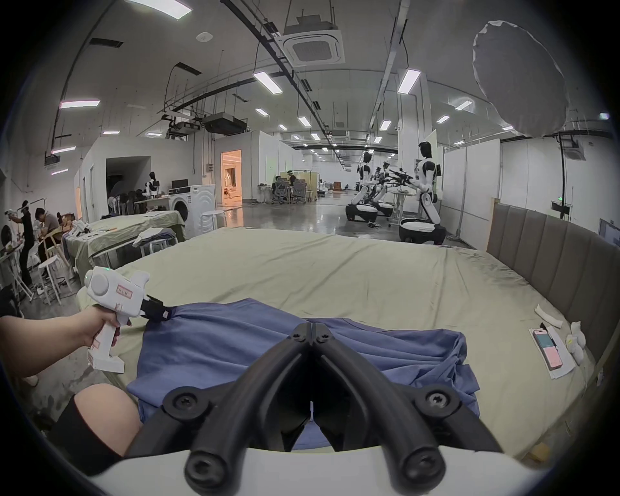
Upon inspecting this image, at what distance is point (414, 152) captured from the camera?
487.5cm

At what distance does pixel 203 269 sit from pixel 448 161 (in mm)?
4660

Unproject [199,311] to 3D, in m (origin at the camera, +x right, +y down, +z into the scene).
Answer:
(-0.270, 0.155, 0.380)

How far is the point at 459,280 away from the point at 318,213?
15.459 feet

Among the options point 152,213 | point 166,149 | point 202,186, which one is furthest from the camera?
point 166,149

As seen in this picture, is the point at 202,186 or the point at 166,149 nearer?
the point at 202,186

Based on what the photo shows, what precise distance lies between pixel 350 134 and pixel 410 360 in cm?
967.2

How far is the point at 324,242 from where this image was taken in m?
1.00

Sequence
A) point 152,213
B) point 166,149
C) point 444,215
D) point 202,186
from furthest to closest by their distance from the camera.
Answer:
point 166,149 > point 444,215 > point 202,186 > point 152,213

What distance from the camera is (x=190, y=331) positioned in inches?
12.25

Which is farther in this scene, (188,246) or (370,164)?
(370,164)

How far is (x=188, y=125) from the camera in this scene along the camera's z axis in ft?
16.76

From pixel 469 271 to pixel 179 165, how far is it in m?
8.71

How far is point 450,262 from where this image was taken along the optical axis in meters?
0.74

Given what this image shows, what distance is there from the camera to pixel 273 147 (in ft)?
24.85

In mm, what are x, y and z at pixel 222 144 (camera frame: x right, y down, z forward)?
(-3885, -4653, 6795)

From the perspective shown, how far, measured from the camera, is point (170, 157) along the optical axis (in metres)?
5.34

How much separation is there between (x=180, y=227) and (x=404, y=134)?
21.489ft

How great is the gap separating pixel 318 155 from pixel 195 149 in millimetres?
5641

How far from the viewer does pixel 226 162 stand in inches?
290.19

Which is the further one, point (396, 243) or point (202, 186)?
point (202, 186)

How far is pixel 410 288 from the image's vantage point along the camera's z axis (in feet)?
1.76

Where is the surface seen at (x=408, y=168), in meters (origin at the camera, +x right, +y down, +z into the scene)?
(3.232, -2.607, 5.121)
